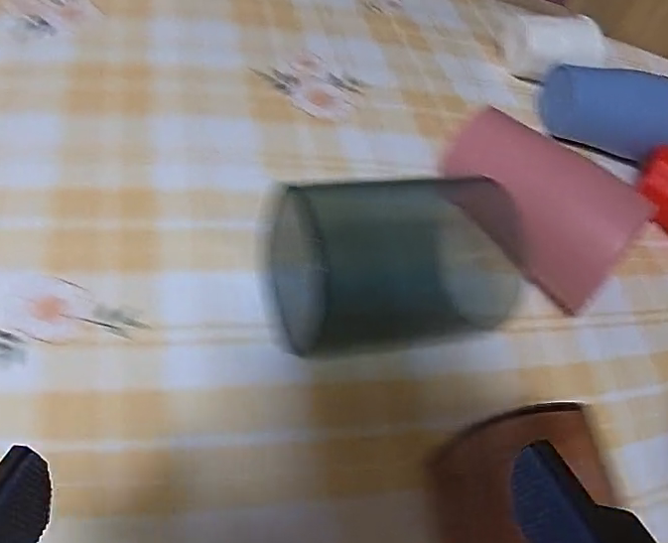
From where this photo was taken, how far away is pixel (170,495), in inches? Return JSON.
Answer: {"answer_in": 7.8}
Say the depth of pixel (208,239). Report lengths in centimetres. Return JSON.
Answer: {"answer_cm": 27.2}
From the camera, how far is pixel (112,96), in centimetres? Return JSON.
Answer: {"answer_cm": 31.1}
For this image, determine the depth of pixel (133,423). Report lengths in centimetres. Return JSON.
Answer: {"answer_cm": 21.1}
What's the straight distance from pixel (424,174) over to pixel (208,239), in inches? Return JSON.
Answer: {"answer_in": 5.5}
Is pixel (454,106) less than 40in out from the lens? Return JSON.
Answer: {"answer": true}
